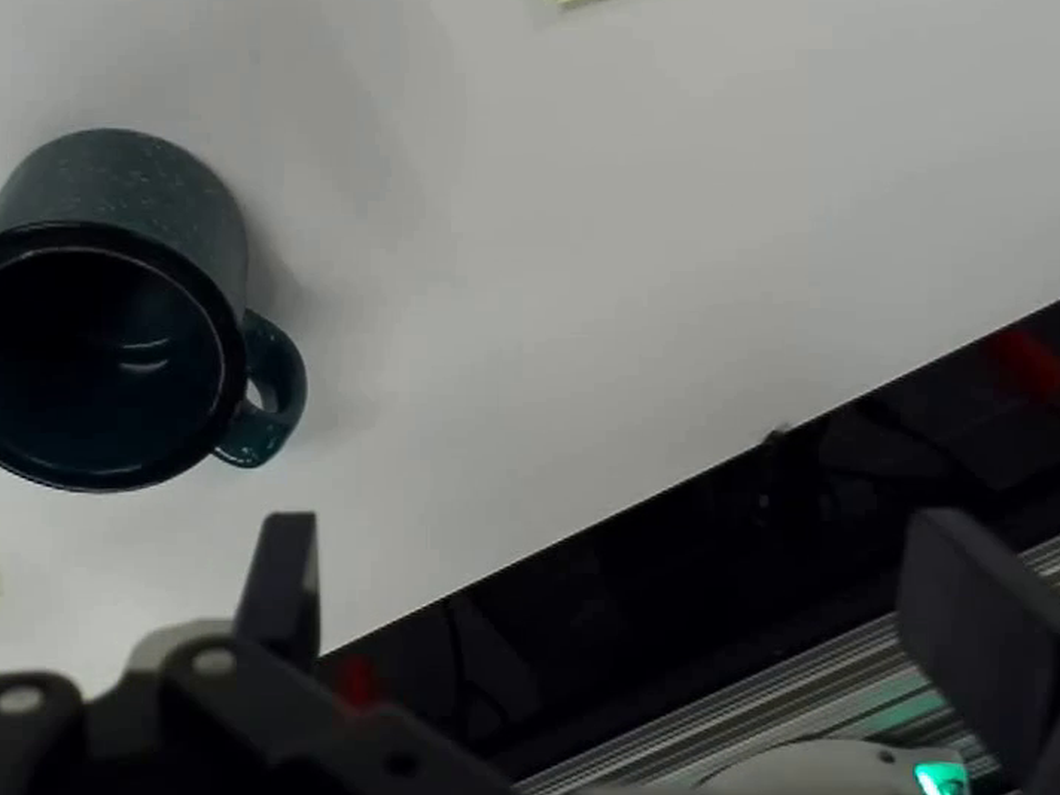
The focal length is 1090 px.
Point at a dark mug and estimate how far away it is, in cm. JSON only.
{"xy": [96, 344], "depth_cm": 41.1}
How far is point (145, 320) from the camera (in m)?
0.411
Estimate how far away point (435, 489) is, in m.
0.494
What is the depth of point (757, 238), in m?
0.437
